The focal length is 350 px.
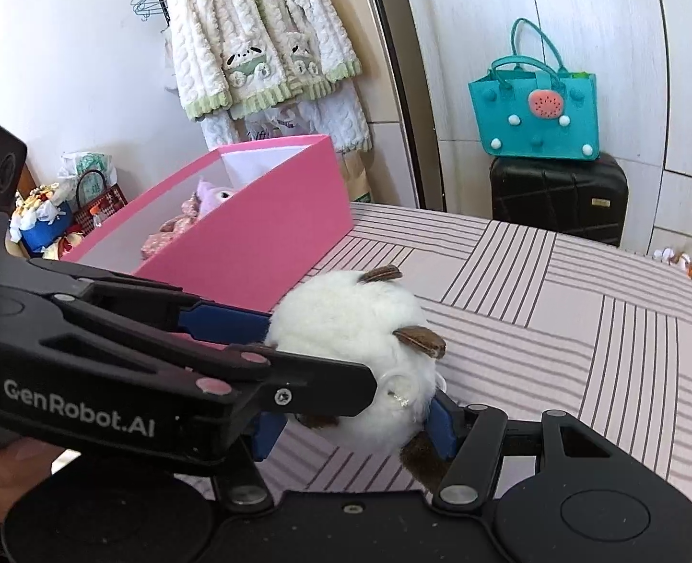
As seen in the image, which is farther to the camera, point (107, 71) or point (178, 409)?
point (107, 71)

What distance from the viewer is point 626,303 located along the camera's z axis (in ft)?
0.732

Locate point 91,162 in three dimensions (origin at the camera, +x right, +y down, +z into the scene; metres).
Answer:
(-0.927, -0.458, 1.017)

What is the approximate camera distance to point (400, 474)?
6.96 inches

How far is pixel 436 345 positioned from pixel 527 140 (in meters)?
0.803

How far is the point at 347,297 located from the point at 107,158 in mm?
1382

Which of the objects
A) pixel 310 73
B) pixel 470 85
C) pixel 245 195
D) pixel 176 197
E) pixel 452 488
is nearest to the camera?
pixel 452 488

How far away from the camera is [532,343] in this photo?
0.731 feet

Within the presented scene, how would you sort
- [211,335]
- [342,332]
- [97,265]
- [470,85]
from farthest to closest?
[470,85]
[97,265]
[211,335]
[342,332]

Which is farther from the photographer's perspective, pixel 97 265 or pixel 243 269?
pixel 97 265

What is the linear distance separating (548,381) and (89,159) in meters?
1.447

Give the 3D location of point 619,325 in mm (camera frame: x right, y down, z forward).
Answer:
(205, 28, 209)

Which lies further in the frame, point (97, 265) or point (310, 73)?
point (310, 73)

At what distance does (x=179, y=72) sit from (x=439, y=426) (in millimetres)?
1023

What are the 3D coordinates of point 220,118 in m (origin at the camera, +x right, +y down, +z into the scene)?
(-0.356, -0.471, 0.907)

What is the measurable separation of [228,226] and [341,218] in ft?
0.481

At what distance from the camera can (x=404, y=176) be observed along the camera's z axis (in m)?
1.329

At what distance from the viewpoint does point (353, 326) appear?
0.125m

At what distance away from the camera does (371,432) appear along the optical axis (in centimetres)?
11.8

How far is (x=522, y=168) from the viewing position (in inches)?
29.05

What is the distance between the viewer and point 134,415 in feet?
0.187

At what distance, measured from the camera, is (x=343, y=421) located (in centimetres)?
11.9

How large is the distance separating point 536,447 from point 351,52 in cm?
119.0
